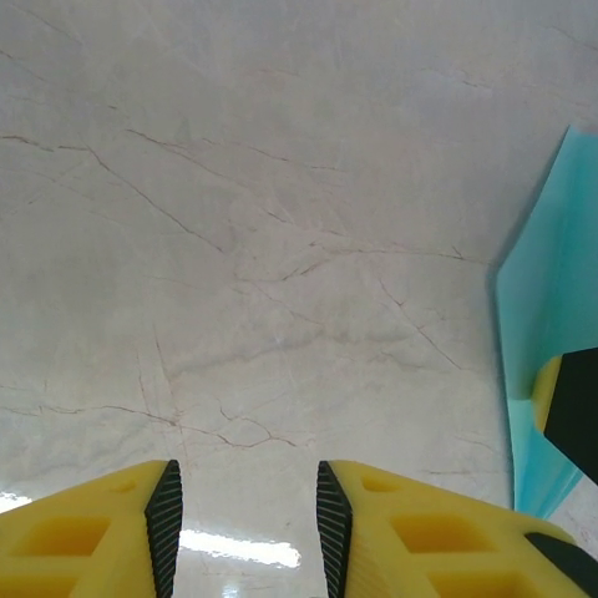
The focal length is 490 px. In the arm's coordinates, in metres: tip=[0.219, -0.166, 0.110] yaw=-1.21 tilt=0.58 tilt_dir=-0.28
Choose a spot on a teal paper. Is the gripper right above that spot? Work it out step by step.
Teal paper: at (573, 277)
Going straight down, the gripper lands at: (152, 396)
Offset right in the image ≈ 0.215 m
Offset up in the image ≈ 0.045 m
Image right, in the arm's axes = (cos(yaw), sin(yaw)) = (cos(-1.21), sin(-1.21)) = (0.353, -0.936)
Image up, in the arm's axes = (-sin(yaw), cos(yaw)) = (0.936, 0.353)
Move = offset right · image right + offset up · image up = 0.215 · (0.353, -0.936) + 0.045 · (0.936, 0.353) = (0.118, -0.185) m
Target = tip + move = (0.219, -0.166) + (0.118, -0.185) = (0.337, -0.351) m
Distance to move = √(0.118² + (-0.185)²) = 0.219 m
Lined up (within 0.02 m)? 0.219 ≥ 0.02, so no
